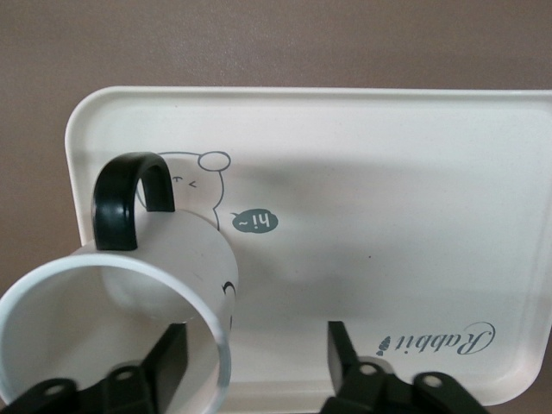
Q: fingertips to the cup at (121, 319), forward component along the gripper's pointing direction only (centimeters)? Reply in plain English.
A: About 4.6cm along the axis.
